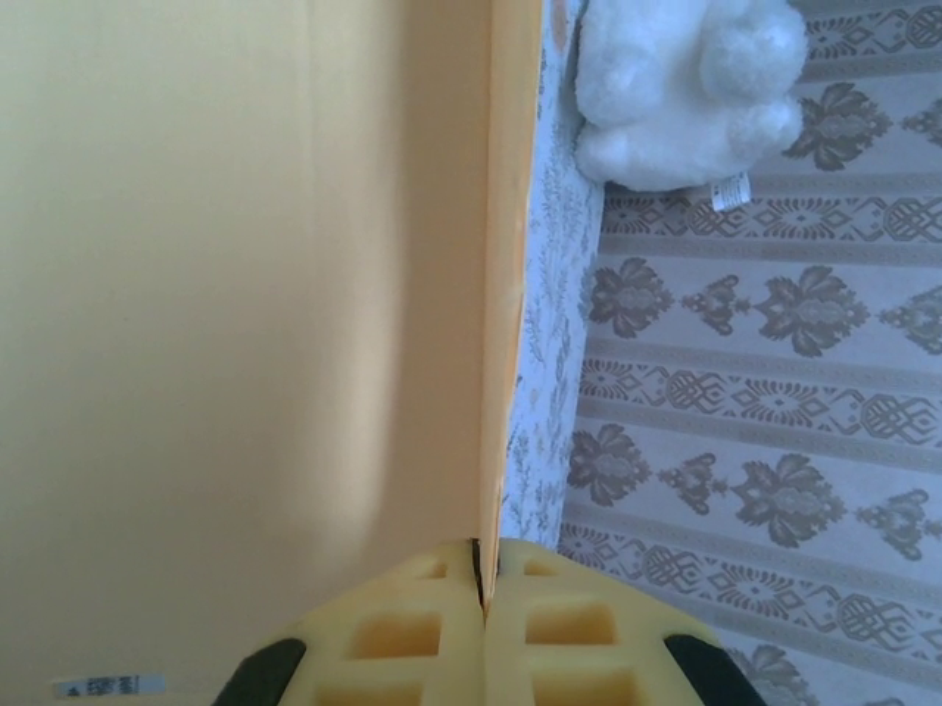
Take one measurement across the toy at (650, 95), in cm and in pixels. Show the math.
True size ≈ 11.6 cm
Edges: (577, 95), (786, 95)
Size in the image = 786 - 577 = 209 px
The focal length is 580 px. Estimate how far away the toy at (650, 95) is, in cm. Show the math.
Distance = focal length × true size / size in the image = 580 × 11.6 / 209 = 32.2 cm
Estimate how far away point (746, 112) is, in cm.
33.4
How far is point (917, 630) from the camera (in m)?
0.382
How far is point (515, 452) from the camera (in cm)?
35.2
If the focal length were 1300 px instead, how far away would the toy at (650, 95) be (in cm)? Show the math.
Distance = focal length × true size / size in the image = 1300 × 11.6 / 209 = 72.2 cm
